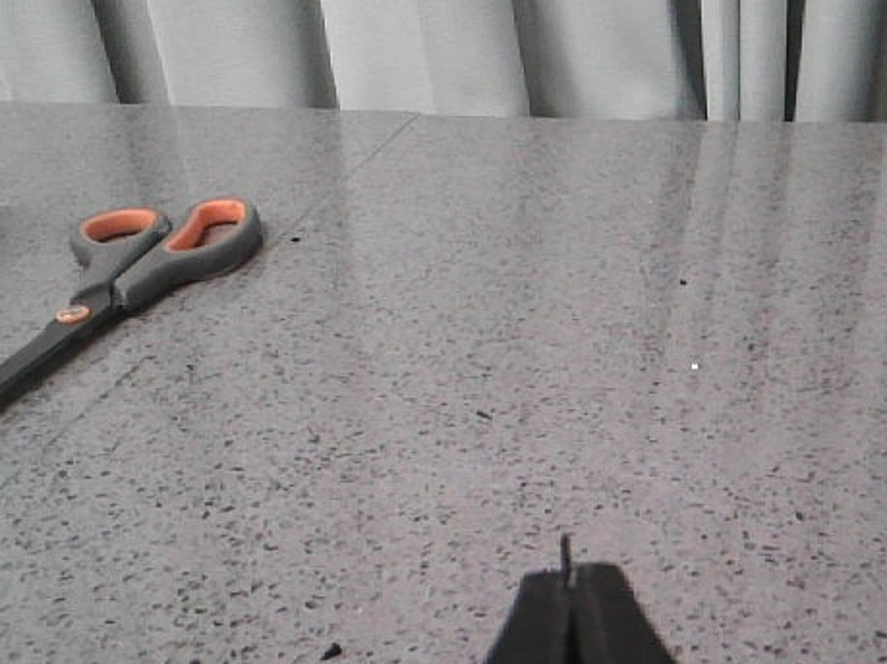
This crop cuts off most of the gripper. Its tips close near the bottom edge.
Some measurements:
> Left of the end effector or right of it, where's the scissors at (114, 290)?
left
> Advance the TCP 49 centimeters along its approach direction: would it remain short of the scissors at (114, 290)? (Y/N)
N
